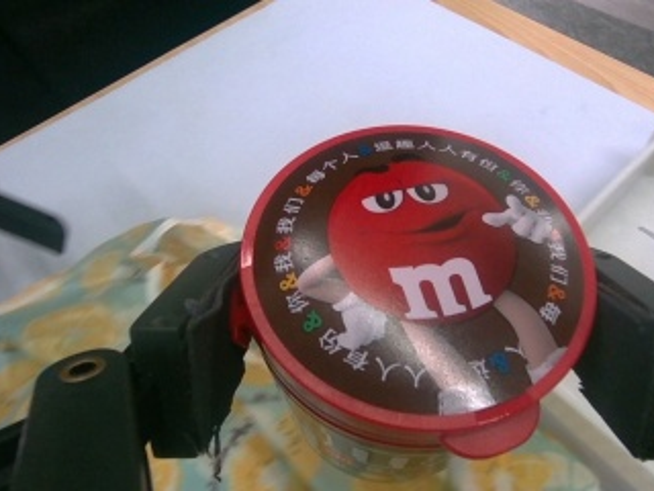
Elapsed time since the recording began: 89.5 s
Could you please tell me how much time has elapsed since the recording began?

89.5 seconds

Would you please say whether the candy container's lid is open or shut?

The lid is shut.

What's the z-distance of the surface at [485, 109] from the camera?

Roughly 33.6 cm from the viewpoint.

Is the red-lidded candy tub at [417, 281] less than 4.1 cm away from where the picture was taken? Write 1 for yes and 0 for no.

0

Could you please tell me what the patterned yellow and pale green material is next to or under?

The patterned material is next to and partly beneath the round candy container.

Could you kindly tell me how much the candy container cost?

Sorry, the photo can't show that.

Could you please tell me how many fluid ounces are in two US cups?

16 US fluid ounces

